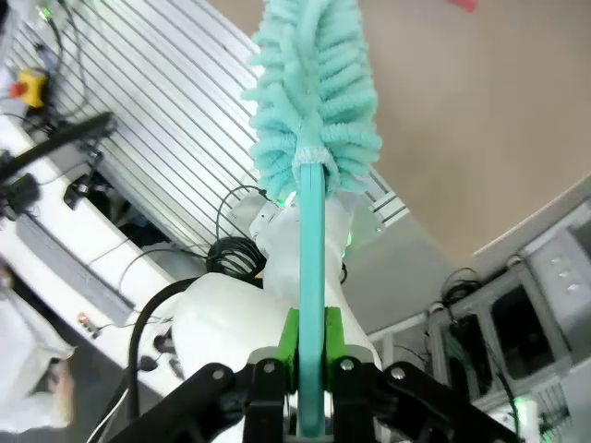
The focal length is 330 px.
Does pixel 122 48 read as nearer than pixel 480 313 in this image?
Yes

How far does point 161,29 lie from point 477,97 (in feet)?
1.769

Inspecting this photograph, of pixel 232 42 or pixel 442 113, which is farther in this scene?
pixel 232 42

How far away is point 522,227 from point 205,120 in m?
1.473

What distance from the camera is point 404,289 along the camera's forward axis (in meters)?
1.638

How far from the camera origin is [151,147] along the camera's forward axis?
0.641m

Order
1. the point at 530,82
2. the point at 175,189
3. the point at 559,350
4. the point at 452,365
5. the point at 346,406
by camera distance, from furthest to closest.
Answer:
the point at 452,365 > the point at 559,350 > the point at 175,189 > the point at 530,82 > the point at 346,406

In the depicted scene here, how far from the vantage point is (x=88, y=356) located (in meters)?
1.132

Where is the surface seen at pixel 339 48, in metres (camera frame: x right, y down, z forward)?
(0.023, -0.090, 0.148)

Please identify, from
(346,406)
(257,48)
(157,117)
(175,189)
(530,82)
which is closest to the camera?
(346,406)

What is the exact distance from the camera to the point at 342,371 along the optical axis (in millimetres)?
102

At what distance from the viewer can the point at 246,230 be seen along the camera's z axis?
69.6 cm

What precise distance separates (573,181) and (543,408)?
1.180 meters

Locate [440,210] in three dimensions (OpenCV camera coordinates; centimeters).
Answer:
(21.5, -2.8, 45.5)

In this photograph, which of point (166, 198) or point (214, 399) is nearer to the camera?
point (214, 399)

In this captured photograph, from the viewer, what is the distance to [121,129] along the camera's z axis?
628mm

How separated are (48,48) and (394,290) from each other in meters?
1.721

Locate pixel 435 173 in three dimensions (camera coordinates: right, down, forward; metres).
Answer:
(0.196, -0.077, 0.427)

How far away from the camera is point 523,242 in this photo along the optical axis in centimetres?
136.5

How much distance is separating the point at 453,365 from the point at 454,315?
27.0 centimetres

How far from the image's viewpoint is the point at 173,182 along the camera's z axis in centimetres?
67.9

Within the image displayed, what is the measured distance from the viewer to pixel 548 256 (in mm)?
1274

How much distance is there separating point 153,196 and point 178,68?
295 mm
